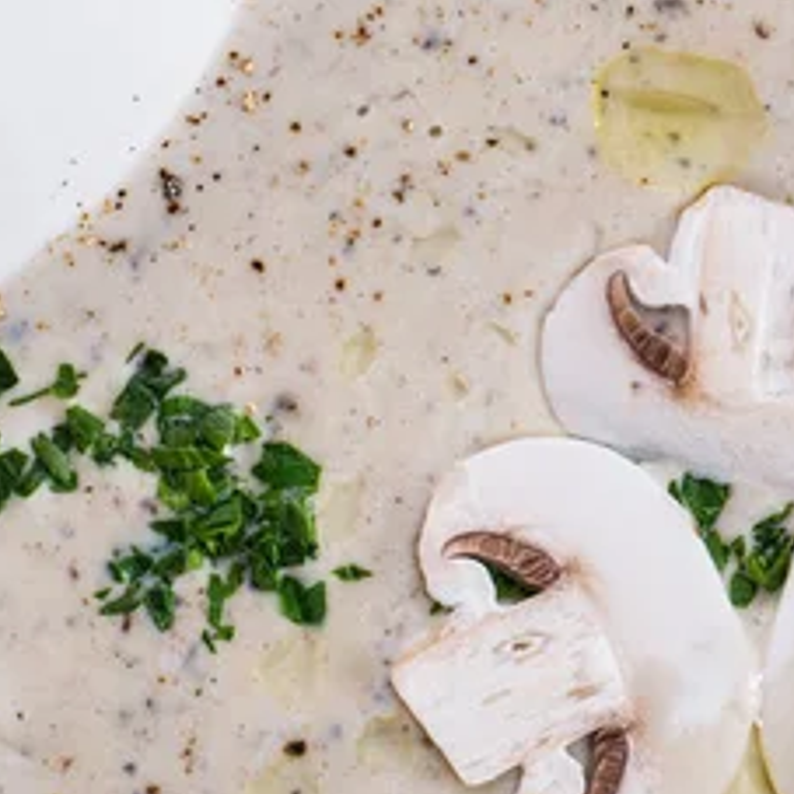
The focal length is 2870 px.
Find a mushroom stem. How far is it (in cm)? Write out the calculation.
Location: (515, 680)
Opposite edges: (414, 715), (613, 648)
Size in the image = √((613 − 414)² + (715 − 648)²) = 210 px
Actual size ≈ 2.0 cm
Distance = focal length × actual size / size in the image = 2870 × 2.0 / 210 = 27.3 cm
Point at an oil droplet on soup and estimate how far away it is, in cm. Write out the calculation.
Location: (676, 120)
Opposite edges: (596, 106), (764, 134)
Size in the image = √((764 − 596)² + (134 − 106)²) = 170 px
Actual size ≈ 1.6 cm
Distance = focal length × actual size / size in the image = 2870 × 1.6 / 170 = 27.0 cm
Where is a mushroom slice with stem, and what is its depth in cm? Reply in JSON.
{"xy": [767, 358], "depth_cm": 27.0}
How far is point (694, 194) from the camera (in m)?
0.274
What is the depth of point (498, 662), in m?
0.269
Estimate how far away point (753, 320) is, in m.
0.269
